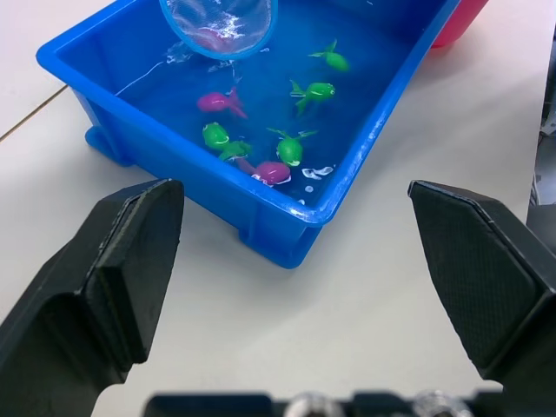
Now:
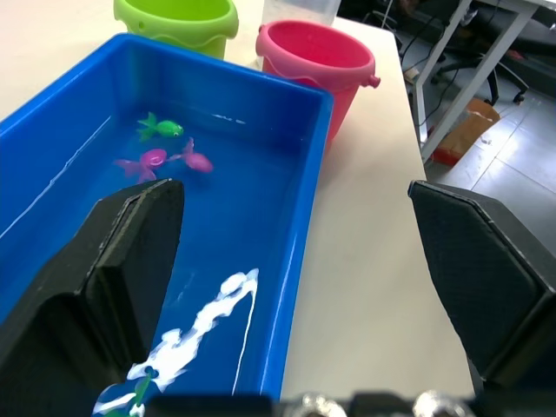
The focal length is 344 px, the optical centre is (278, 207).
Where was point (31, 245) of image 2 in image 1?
[203, 89]
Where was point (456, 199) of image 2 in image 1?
on the gripper
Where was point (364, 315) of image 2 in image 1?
hidden
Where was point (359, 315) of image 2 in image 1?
hidden
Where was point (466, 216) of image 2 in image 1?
on the gripper
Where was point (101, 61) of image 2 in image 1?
out of view
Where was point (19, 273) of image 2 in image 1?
[193, 108]
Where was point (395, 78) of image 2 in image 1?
out of view
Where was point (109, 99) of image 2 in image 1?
out of view
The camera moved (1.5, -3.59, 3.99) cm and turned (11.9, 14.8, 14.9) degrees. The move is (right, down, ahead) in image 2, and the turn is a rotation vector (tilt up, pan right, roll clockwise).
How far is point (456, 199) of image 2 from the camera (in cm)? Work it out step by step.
Match in image 1: it moves with the camera, so can't triangulate
Estimated depth: about 7.8 cm
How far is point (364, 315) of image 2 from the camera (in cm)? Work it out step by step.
Match in image 1: hidden, so can't triangulate
Estimated depth: about 25.3 cm
